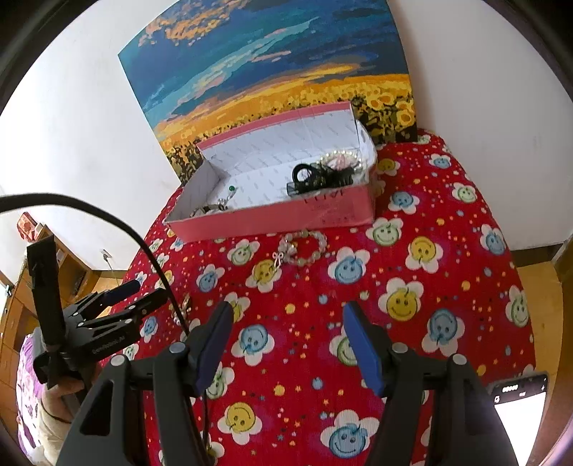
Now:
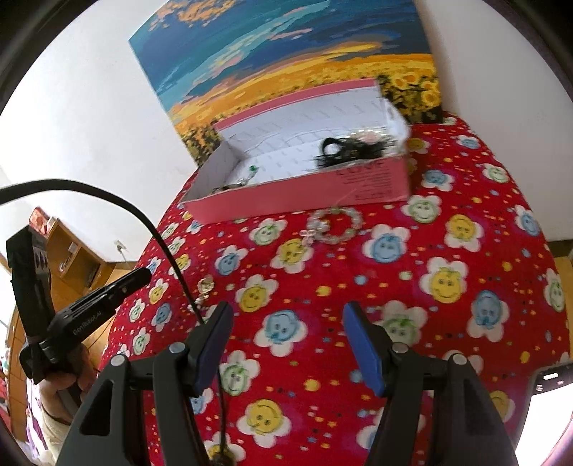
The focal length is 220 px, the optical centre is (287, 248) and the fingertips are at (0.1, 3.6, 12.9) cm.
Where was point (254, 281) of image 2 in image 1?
[230, 298]
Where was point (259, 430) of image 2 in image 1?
[236, 429]
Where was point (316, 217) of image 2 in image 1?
[286, 240]
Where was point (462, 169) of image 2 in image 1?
[430, 190]
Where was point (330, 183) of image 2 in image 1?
[299, 210]
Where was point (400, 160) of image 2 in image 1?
[364, 188]
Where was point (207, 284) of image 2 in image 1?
[189, 299]
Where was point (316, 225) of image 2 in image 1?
[286, 248]
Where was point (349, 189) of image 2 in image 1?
[317, 214]
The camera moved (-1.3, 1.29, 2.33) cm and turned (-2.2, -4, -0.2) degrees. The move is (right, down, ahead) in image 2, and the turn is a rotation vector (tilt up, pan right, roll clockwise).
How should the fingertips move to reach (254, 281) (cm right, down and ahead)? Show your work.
In image 1: (230, 298)
Lens distortion: small
Corrected for the turn = (230, 298) rotated by (2.2, 4, 0.2) degrees = (246, 288)
Shift in x = 246 - 254 = -8 px, too small to triangulate
Depth by eye ≈ 20.7 cm
Right of the camera = (x - centre x) · depth / focal length = (254 - 287) · 20.7 / 220 = -3.1 cm
Down from the camera = (y - centre y) · depth / focal length = (281 - 248) · 20.7 / 220 = 3.1 cm
Offset = (right, down, depth) - fingertips = (-3.1, 3.1, 20.7) - (0.1, 3.6, 12.9) = (-3.2, -0.5, 7.8) cm
Is that point where the fingertips would close? no
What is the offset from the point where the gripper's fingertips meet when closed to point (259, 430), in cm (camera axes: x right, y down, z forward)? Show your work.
In image 1: (236, 429)
Lens distortion: too large to triangulate
Depth by eye ≈ 11.9 cm
Right of the camera ≈ -2.1 cm
Down from the camera ≈ 13.4 cm
Offset = (right, down, depth) - fingertips = (-2.1, 13.4, 11.9) - (0.1, 3.6, 12.9) = (-2.2, 9.8, -1.0) cm
Is that point where the fingertips would close? no
